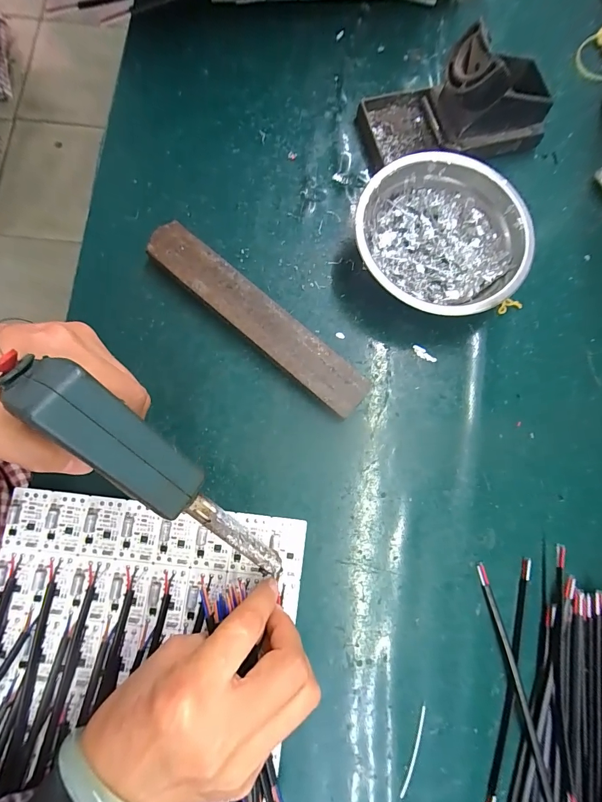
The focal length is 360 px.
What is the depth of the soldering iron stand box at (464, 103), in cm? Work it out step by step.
Edge pixels: (372, 173), (534, 61)
Actual size: about 15.9 cm
Size in pixels = sqrt((534 - 372)^2 + (173 - 61)^2) = 197 px
Depth = focal length * actual size / size in pixels = 360 * 15.9 / 197 = 29.1 cm
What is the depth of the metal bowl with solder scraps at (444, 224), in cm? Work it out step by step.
Edge pixels: (354, 233), (534, 233)
Actual size: about 13.9 cm
Size in pixels = 534 - 354 = 180 px
Depth = focal length * actual size / size in pixels = 360 * 13.9 / 180 = 27.8 cm
